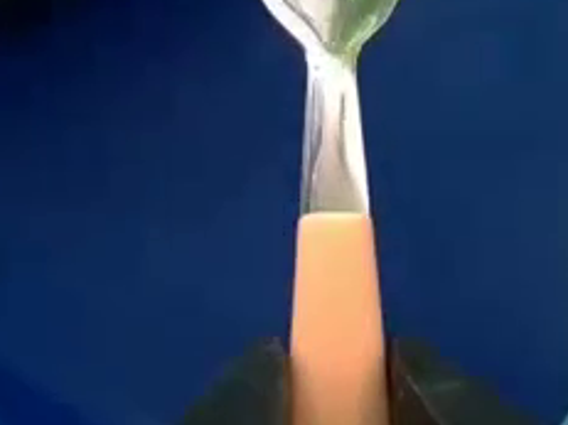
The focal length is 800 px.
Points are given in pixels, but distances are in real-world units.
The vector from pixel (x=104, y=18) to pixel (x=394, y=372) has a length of 16cm.
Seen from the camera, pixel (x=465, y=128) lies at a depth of 19cm.
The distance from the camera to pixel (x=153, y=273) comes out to 20cm.
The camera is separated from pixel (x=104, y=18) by 22cm.
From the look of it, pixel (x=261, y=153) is 20cm from the camera.
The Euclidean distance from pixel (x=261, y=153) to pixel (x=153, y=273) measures 4cm.
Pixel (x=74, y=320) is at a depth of 21cm.
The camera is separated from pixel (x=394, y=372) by 9cm.
